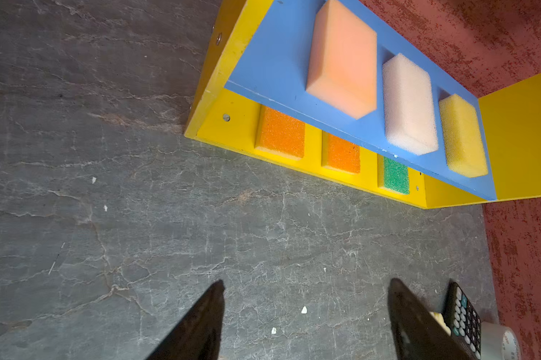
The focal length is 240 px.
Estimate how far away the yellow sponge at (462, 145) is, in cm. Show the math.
Physical span ≈ 12.1 cm
Opposite edges: (453, 95), (469, 177)
Span in pixels = √((469 − 453)² + (177 − 95)²) = 84 px
Distance from the camera = focal length × physical span ÷ span in pixels = 240 × 12.1 ÷ 84 = 34.6 cm
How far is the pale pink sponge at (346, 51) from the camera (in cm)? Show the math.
Physical span ≈ 10.3 cm
Opposite edges: (339, 109), (351, 12)
Span in pixels = √((351 − 339)² + (109 − 12)²) = 98 px
Distance from the camera = focal length × physical span ÷ span in pixels = 240 × 10.3 ÷ 98 = 25.2 cm
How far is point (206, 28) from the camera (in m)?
0.36
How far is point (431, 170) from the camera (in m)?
0.34
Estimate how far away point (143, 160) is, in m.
0.28
